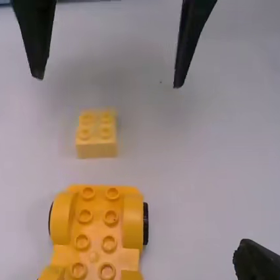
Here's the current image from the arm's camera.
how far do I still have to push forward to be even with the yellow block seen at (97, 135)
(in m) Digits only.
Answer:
0.120
